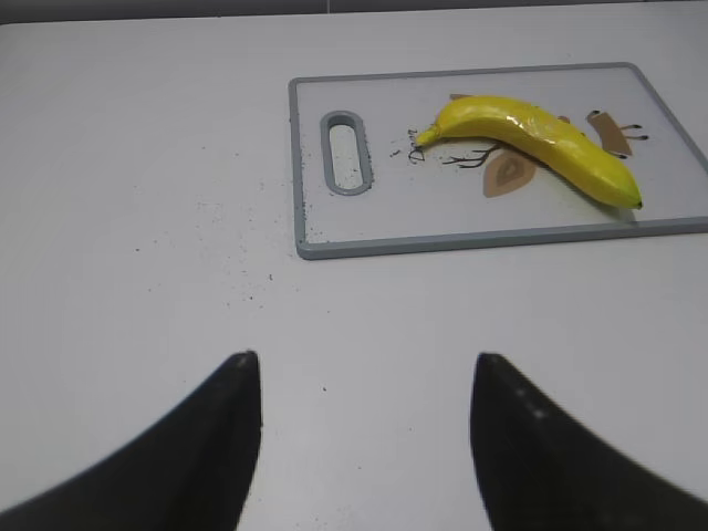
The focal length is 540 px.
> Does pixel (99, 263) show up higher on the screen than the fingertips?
Yes.
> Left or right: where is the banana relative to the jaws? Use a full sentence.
To line up with the banana, the gripper must shift right.
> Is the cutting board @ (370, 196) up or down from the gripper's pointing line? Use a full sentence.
To aim directly at the cutting board @ (370, 196), the end effector must shift, in its own frame, down.
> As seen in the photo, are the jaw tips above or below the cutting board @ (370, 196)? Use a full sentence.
In the photo, the jaw tips are below the cutting board @ (370, 196).
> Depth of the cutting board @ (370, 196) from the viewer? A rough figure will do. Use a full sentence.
Along the camera's viewing axis, the cutting board is 46 cm out.
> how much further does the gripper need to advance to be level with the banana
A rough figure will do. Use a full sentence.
The axial distance from the jaws to the banana is 38 cm.
